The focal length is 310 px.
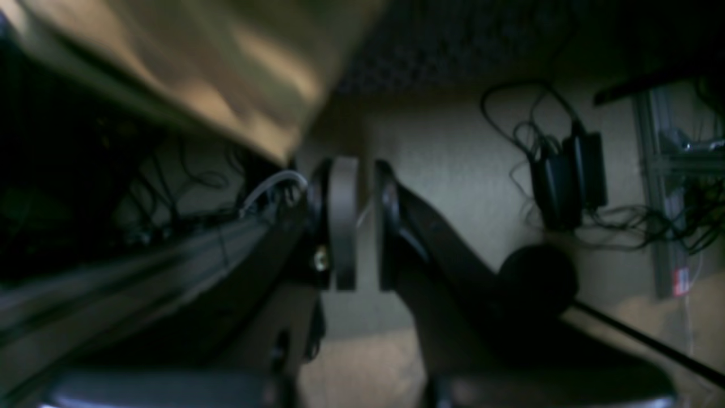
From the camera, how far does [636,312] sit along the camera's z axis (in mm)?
903

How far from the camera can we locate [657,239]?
34.65 inches

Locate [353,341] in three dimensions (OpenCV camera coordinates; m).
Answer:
(-0.027, 0.380, 0.862)

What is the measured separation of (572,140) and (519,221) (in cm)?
24.8

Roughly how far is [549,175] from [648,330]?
580 mm

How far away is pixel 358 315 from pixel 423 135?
0.517 metres

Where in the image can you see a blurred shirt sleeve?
(215, 74)

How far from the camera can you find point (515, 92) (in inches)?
31.98

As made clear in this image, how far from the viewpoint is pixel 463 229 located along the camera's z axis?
837mm

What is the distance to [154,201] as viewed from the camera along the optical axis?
75.6cm

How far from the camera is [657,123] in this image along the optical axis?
820 millimetres

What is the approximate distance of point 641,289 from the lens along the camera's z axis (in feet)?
2.945

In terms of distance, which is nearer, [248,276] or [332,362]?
[248,276]

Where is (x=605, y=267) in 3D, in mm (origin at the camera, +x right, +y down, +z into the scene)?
(695, 179, 884)

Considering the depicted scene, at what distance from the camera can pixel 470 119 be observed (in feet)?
2.663

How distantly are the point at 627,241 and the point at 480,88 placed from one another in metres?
0.611
